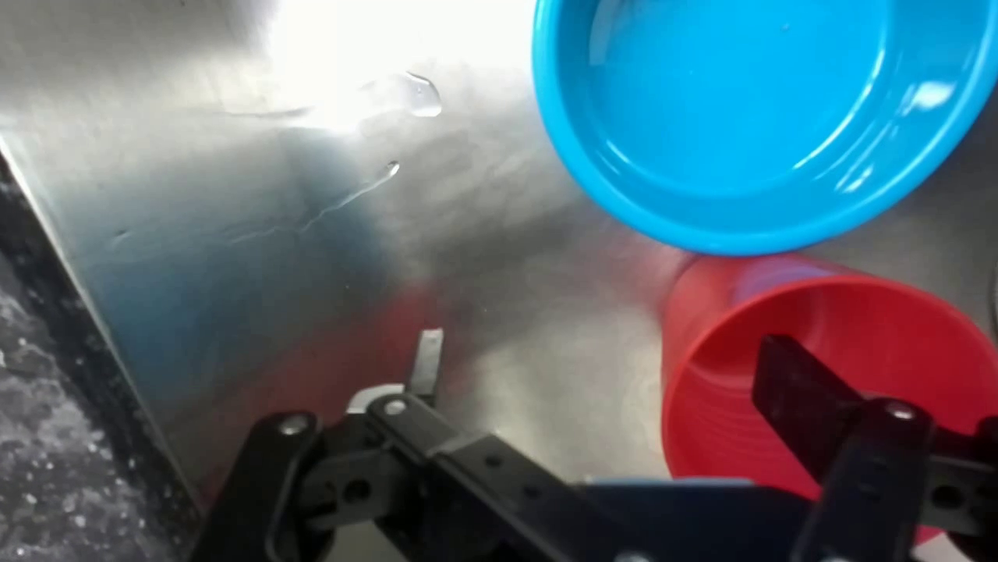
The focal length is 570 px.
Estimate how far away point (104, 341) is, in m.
0.116
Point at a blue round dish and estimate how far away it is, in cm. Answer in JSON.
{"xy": [753, 118], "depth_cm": 18.5}
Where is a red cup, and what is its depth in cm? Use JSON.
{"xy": [715, 430], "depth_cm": 19.4}
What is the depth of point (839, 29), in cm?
17.3
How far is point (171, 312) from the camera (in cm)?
13.5
